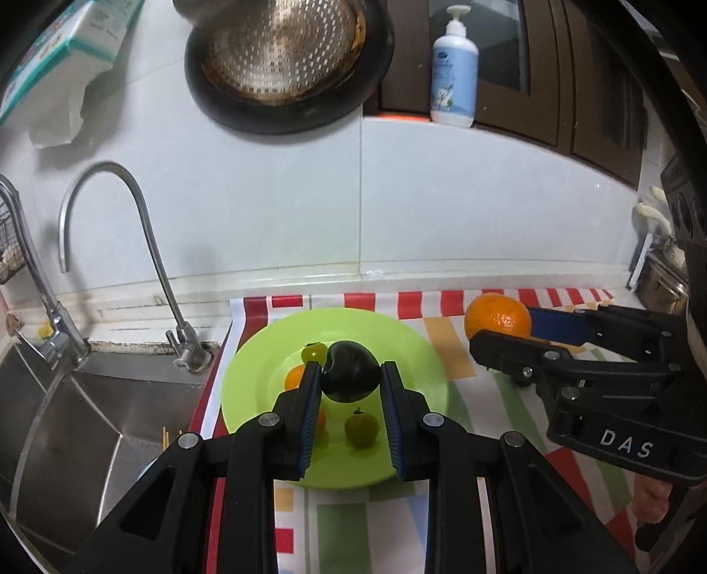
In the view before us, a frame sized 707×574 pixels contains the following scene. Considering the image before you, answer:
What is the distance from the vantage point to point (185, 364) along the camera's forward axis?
25.7 cm

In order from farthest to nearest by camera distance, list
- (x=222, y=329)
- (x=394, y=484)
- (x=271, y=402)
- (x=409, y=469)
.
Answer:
1. (x=222, y=329)
2. (x=271, y=402)
3. (x=394, y=484)
4. (x=409, y=469)

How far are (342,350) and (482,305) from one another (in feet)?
0.26

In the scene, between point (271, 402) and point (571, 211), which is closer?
point (271, 402)

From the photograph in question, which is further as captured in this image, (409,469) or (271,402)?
(271,402)

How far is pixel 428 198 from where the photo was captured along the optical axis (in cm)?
31.0

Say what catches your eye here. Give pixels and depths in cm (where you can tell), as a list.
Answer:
- curved tap (153, 249): 21.0 cm
- green plate (411, 353): 27.9 cm
- steel sink (80, 424)
- soap bottle (455, 75)
- pan (287, 66)
- dark plum (352, 372): 11.1 cm

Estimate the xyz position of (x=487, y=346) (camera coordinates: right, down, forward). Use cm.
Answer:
(6.6, 2.2, 11.7)

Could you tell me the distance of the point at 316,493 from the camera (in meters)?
0.17

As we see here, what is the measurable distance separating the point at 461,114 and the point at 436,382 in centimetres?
31.1

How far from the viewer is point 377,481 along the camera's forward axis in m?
0.17

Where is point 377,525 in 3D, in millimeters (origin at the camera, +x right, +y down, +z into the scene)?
(20, 166, 148)

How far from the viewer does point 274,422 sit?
7.4 centimetres

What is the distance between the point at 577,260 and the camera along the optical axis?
0.39 m

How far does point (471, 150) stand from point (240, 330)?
1.230 ft

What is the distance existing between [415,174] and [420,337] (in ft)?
0.63

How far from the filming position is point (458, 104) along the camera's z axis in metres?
0.25

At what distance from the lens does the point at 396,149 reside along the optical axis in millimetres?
273
